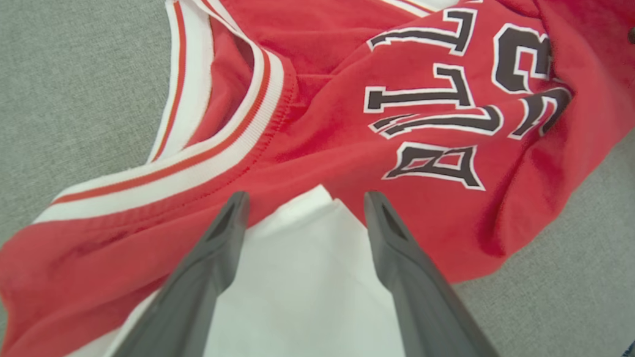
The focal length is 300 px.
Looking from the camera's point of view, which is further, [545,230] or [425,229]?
[545,230]

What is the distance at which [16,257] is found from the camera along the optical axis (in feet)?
0.271

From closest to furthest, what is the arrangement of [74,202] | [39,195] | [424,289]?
[424,289]
[74,202]
[39,195]

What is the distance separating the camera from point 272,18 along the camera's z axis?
159mm

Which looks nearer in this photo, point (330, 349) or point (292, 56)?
point (330, 349)

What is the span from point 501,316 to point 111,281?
17.5 cm

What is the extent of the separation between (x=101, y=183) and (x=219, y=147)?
0.043 meters

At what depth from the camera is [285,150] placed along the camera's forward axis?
0.429ft

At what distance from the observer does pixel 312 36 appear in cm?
15.2

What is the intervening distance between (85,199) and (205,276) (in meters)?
0.056

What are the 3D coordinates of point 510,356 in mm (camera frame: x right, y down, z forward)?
(97, 89, 152)

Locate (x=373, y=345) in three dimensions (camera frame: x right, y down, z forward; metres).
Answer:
(0.024, 0.071, 0.129)

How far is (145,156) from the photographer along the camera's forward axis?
0.134 metres

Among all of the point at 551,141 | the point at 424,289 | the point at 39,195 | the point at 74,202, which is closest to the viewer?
the point at 424,289

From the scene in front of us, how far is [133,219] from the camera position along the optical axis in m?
0.098

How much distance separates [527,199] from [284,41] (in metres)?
0.144

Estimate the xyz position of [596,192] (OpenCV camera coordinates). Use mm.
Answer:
(173, 9, 186)

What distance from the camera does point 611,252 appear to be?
0.179 meters

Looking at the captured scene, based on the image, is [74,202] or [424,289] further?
[74,202]

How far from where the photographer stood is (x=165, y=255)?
0.099 metres

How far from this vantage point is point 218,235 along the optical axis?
0.277 feet

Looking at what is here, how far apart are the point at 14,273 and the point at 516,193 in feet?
0.657

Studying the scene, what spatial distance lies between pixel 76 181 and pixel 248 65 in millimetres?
94
